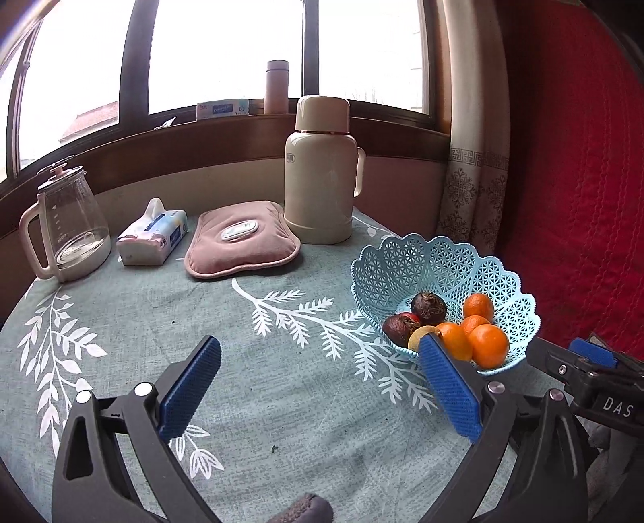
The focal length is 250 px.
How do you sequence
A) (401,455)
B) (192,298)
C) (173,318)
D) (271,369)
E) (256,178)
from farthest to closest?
(256,178) > (192,298) > (173,318) > (271,369) > (401,455)

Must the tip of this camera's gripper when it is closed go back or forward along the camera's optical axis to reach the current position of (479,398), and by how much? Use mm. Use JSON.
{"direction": "back", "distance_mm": 70}

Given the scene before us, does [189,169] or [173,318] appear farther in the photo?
[189,169]

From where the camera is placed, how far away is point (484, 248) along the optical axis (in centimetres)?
81.7

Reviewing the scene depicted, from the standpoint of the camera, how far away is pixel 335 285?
0.314 m

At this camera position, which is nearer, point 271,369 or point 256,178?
point 271,369

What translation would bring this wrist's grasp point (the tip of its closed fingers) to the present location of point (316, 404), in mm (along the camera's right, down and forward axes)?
(-2, 76, 46)

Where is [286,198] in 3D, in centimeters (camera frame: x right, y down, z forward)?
(-5.6, -11.6, 41.4)

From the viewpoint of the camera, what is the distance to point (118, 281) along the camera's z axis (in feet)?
0.940

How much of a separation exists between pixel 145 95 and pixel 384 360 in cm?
82.1

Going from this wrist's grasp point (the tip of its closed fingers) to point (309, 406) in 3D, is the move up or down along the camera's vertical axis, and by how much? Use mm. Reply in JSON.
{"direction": "down", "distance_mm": 77}

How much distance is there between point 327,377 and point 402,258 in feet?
0.610

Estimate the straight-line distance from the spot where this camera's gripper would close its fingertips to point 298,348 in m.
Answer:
0.107

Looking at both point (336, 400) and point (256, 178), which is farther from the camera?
point (256, 178)

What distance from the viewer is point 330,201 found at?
1.281 feet

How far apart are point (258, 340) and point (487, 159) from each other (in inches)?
36.08

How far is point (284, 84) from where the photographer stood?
0.514 metres

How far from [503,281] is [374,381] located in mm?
211

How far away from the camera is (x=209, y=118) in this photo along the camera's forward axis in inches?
17.98

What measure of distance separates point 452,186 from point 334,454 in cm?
91.7

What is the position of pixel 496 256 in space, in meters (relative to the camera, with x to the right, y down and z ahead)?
(0.747, -0.041, 0.855)

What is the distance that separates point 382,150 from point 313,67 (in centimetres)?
34.3

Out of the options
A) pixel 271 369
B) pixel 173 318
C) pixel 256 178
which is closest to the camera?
pixel 271 369

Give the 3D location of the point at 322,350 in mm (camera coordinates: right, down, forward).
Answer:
(3, 81, 226)

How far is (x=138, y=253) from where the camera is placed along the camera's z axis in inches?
12.65

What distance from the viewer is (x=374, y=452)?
139 millimetres

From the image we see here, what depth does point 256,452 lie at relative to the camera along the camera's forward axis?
0.449 feet
